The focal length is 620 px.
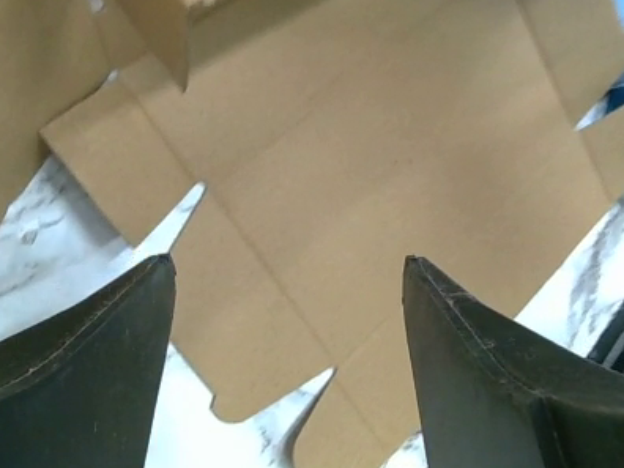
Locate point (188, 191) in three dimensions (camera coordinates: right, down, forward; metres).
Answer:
(-0.044, -0.015, 0.218)

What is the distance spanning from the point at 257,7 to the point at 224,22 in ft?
0.050

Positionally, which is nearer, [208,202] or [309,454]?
[208,202]

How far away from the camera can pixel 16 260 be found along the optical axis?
0.604 ft

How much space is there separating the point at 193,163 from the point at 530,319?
0.209m

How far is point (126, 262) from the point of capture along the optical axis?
204mm

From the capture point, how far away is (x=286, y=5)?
0.771 ft

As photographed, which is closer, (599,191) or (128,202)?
(128,202)

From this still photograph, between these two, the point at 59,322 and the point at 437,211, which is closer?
the point at 59,322

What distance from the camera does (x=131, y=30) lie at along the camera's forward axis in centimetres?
19.8

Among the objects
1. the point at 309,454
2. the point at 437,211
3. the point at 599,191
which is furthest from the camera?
the point at 599,191

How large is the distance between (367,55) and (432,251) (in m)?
0.092

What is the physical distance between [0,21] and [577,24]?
0.841 feet

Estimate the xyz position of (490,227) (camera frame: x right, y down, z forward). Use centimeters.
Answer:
(8.5, -0.3, 29.5)

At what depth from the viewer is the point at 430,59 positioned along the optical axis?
26.7 cm

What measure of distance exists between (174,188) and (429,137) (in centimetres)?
11.9

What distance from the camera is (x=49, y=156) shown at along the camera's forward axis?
19.1 centimetres

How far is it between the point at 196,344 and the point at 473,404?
0.471 feet

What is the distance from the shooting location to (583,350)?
1.191 feet

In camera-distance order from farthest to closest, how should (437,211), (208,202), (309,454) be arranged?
(437,211) > (309,454) > (208,202)

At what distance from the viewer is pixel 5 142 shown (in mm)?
169

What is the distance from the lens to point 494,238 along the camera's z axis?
0.973 ft

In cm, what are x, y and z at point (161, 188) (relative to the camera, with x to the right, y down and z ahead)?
(-5.2, -1.6, 21.2)
